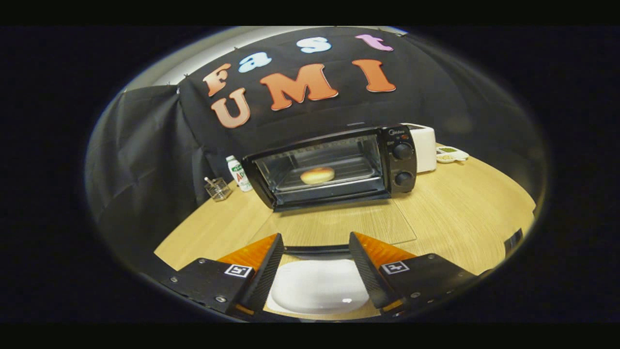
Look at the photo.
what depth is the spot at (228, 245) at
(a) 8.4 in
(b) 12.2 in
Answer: (b) 12.2 in
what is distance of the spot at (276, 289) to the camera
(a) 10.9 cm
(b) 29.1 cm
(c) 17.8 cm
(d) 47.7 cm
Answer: (c) 17.8 cm
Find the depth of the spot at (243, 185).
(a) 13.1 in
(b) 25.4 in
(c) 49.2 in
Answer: (b) 25.4 in
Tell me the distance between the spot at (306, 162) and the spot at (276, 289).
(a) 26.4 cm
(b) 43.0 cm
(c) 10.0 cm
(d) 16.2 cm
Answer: (b) 43.0 cm
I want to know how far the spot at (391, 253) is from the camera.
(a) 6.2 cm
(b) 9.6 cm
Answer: (b) 9.6 cm
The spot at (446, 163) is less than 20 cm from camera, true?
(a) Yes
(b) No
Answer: (b) No
